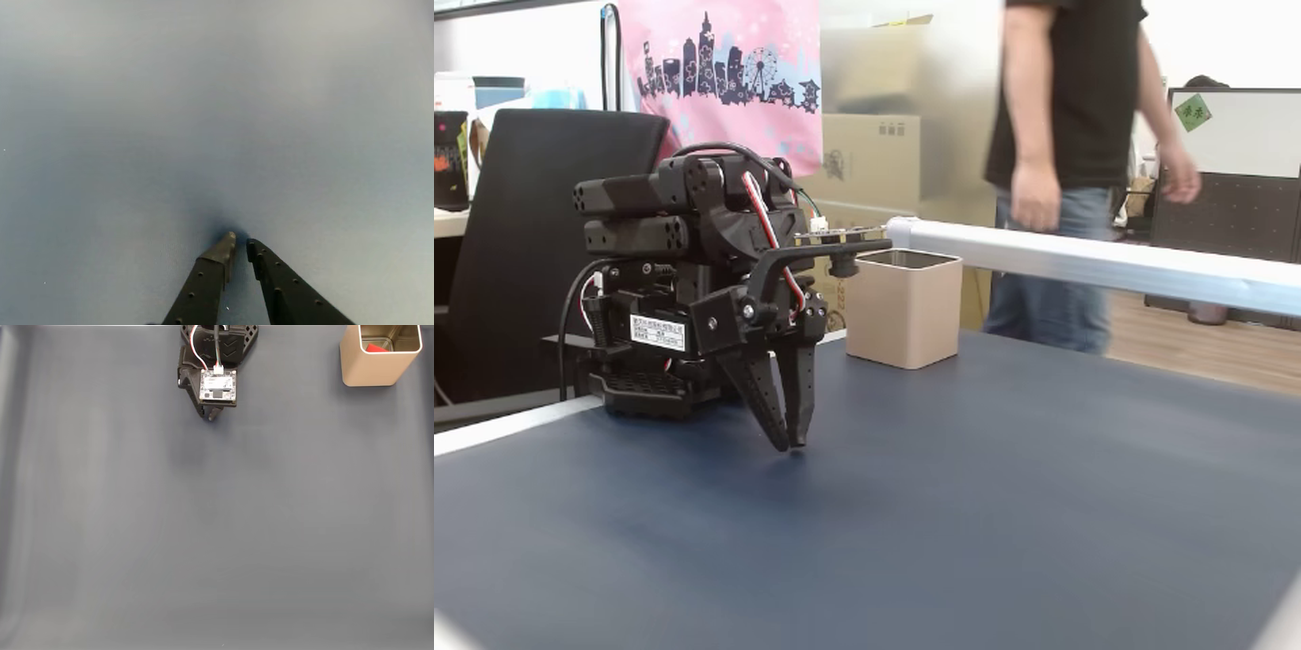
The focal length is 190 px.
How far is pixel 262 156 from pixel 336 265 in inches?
3.19

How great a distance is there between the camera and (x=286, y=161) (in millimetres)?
119

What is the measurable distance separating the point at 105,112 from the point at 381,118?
168 millimetres

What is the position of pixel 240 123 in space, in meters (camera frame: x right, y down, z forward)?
(0.014, -0.023, 0.119)

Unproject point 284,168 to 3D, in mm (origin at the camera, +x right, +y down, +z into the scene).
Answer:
(41, 4, 119)

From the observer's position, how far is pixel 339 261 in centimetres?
11.8

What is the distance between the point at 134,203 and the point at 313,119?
4.72 inches

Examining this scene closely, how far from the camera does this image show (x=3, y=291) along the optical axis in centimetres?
11.2

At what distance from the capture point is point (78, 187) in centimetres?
11.4

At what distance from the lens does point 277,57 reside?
120 millimetres

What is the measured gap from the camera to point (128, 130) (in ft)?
0.383

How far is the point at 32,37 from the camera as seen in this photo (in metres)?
0.117

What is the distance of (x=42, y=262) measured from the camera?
0.372 ft

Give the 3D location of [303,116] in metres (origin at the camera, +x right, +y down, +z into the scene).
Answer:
(0.052, -0.028, 0.120)

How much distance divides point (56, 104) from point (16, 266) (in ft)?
0.343

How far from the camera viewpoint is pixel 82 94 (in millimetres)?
117

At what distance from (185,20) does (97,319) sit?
0.633 ft

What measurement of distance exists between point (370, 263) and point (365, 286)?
0.048ft
